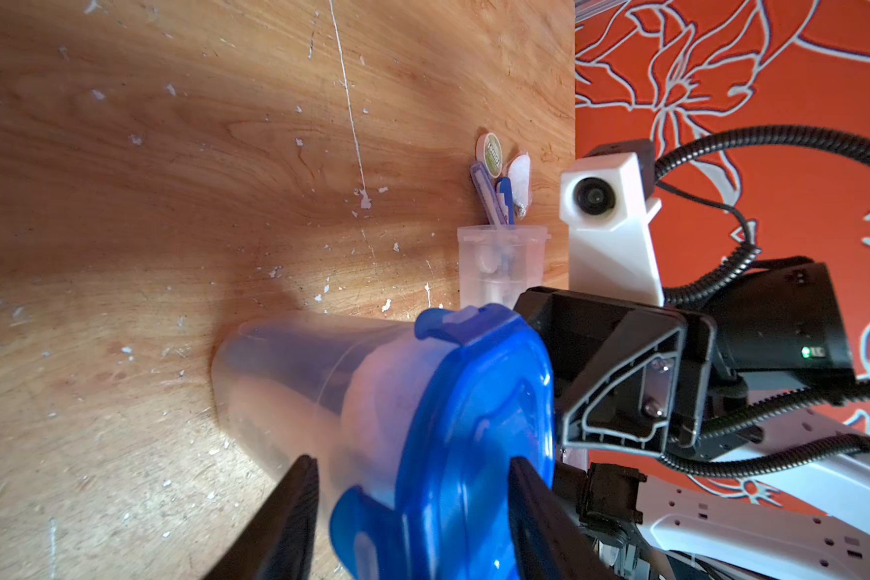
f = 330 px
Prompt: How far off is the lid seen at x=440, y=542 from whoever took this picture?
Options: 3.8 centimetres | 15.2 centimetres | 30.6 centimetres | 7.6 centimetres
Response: 7.6 centimetres

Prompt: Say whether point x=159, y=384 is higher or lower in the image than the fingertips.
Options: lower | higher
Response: higher

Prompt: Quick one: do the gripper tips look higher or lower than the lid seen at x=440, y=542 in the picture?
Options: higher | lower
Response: higher

